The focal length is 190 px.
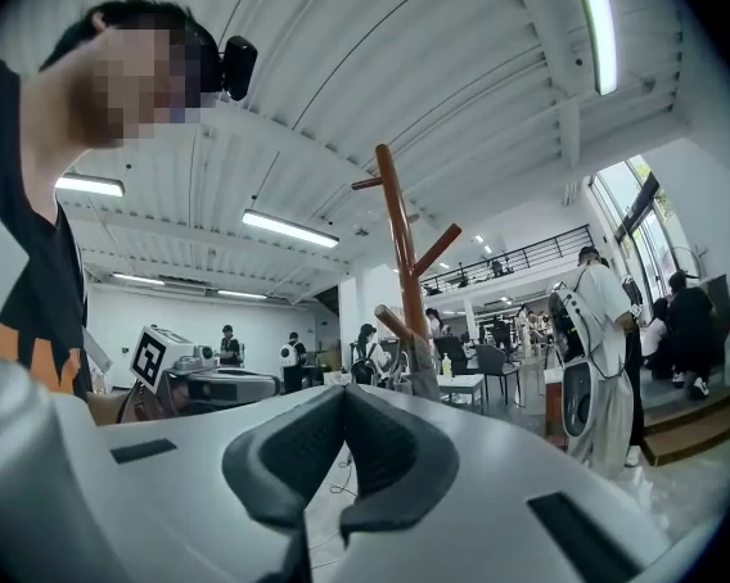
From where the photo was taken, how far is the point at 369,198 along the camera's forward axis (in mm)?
2138

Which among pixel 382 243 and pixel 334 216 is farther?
pixel 382 243

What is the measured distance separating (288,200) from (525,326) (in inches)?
232.79

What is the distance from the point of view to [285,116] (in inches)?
42.32

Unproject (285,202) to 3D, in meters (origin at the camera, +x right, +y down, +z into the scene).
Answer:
(-0.903, -1.036, 2.008)

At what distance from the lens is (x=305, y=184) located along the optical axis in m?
1.797

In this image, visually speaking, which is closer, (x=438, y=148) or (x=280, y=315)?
(x=438, y=148)

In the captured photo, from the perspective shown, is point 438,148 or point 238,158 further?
point 438,148

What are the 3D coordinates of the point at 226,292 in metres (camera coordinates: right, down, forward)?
(-3.289, 0.024, 3.990)

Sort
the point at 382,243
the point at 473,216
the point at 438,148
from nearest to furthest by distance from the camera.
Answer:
1. the point at 438,148
2. the point at 473,216
3. the point at 382,243

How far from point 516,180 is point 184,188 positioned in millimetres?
3753

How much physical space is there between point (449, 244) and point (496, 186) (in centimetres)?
258.0

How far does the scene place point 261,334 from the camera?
445.6 centimetres

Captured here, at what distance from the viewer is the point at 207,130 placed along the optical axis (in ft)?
3.161

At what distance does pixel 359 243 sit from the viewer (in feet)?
10.396

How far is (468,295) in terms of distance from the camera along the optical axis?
228.75 inches

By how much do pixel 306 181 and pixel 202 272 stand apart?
11.227 feet

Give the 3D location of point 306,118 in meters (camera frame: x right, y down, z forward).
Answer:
(-0.421, -1.312, 1.131)

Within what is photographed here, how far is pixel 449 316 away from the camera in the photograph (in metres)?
6.082

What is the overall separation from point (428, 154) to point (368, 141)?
0.594 metres

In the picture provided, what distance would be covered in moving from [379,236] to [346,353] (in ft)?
7.563

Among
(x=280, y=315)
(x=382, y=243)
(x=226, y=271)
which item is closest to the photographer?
(x=382, y=243)

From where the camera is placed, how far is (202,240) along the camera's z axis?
7.222 feet
